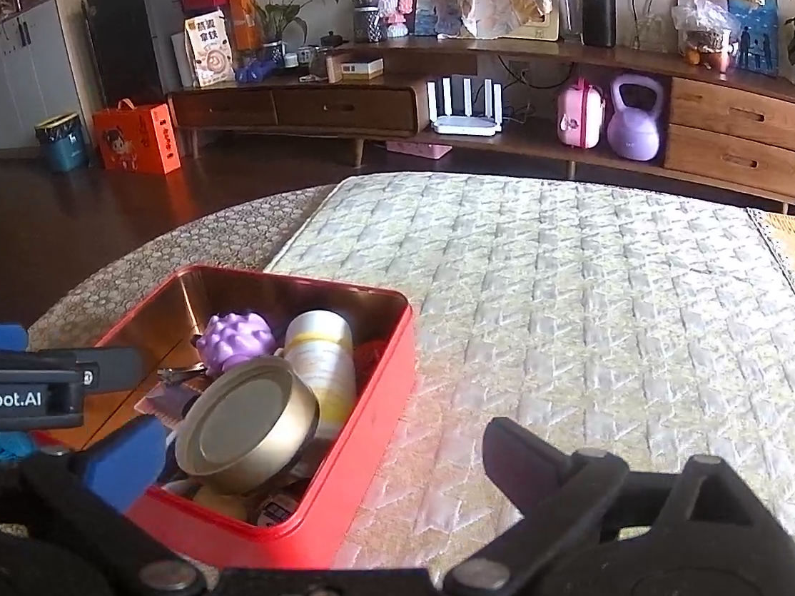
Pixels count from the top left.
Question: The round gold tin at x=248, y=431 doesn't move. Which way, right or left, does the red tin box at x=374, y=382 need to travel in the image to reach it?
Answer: Left.

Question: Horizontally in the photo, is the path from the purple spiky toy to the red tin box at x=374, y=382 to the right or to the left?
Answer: Right.

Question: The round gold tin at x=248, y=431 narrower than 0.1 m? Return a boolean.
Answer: True

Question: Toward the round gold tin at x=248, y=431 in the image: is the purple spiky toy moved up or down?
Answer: Down.

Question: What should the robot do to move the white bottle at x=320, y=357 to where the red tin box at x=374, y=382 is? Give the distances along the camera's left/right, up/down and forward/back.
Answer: Right by 0.028 m, then down by 0.009 m, then back by 0.035 m.

